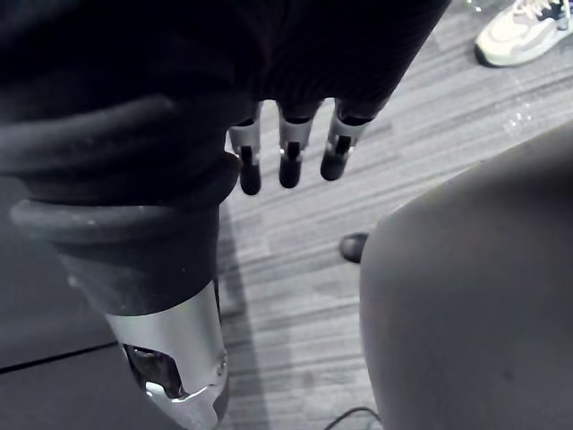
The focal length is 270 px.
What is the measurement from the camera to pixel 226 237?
748 millimetres

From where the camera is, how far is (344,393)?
572 mm

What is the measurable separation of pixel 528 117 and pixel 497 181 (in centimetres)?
55.2

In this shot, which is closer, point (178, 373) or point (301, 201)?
point (178, 373)

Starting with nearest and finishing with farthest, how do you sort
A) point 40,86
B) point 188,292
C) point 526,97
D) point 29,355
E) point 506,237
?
point 40,86
point 188,292
point 506,237
point 29,355
point 526,97

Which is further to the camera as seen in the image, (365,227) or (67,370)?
(365,227)

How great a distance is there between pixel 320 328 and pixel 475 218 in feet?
1.73

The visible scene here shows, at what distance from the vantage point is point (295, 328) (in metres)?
0.64

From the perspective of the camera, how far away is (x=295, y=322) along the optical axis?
0.64 metres

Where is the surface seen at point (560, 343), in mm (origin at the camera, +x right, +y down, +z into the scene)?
(106, 45, 100)

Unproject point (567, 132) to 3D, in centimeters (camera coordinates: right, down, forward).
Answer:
(16.1, -5.1, 14.8)

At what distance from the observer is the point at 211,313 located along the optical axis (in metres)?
0.08

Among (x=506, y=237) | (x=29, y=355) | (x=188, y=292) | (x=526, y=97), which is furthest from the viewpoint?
(x=526, y=97)

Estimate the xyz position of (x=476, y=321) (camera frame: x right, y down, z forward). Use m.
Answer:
(0.088, 0.044, 0.121)

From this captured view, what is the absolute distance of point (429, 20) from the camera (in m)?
0.07

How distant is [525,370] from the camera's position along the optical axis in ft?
0.34

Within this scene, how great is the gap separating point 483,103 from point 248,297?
0.68 meters

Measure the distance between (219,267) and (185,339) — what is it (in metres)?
0.69

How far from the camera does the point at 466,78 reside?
0.57 meters

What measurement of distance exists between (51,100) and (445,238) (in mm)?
165

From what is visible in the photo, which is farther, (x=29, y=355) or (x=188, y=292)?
(x=29, y=355)

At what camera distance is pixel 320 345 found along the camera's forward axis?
1.990 feet

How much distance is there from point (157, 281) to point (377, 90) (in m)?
0.08
